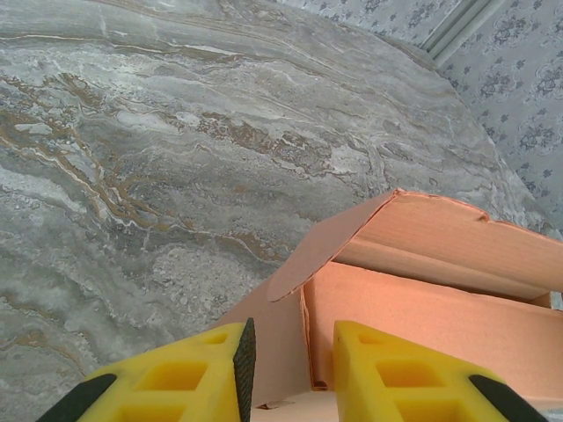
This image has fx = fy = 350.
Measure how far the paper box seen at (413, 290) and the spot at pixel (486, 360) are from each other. 3.8 cm
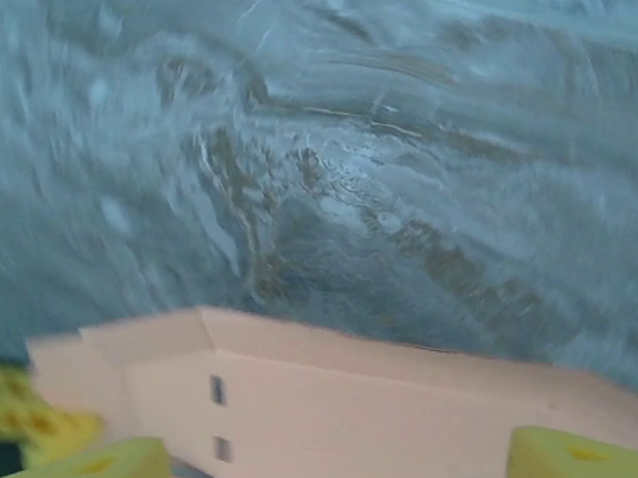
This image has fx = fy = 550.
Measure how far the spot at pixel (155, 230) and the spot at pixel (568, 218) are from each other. 27.0 cm
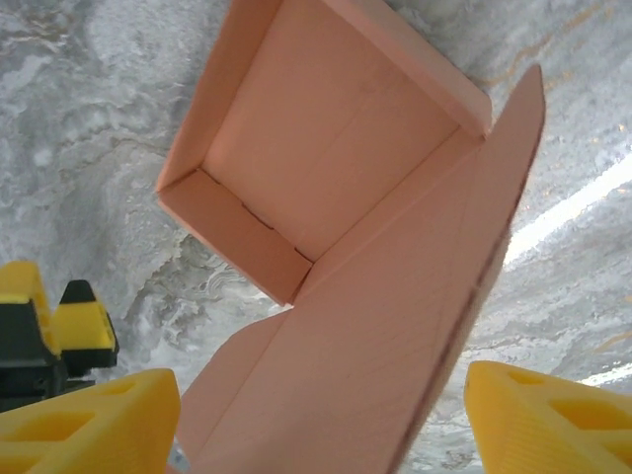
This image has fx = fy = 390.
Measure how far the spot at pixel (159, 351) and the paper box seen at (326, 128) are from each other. 35.3 cm
